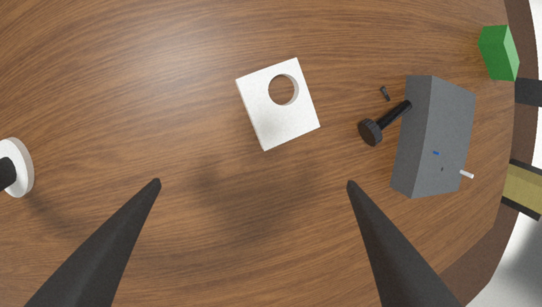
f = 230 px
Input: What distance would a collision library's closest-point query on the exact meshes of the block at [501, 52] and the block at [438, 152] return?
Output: 17 cm
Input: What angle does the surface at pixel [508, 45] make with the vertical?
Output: 89 deg
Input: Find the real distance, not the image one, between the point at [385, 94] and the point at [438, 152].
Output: 12 cm
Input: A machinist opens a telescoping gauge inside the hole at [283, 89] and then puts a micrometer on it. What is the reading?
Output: 4 cm
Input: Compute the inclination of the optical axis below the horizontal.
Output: 70 deg
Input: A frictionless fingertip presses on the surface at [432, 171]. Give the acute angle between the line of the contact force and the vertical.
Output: 0 deg
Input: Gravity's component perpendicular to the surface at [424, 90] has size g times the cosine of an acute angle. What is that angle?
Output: 90 deg
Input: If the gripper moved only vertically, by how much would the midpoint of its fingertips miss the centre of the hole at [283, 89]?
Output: 8 cm
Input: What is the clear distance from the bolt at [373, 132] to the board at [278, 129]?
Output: 6 cm
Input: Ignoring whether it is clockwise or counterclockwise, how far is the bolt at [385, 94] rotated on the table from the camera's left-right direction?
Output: 51 deg
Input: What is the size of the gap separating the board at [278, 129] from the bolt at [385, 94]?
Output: 11 cm
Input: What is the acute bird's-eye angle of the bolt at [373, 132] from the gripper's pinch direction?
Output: 30 deg
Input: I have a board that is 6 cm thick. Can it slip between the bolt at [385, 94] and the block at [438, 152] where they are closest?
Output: nope
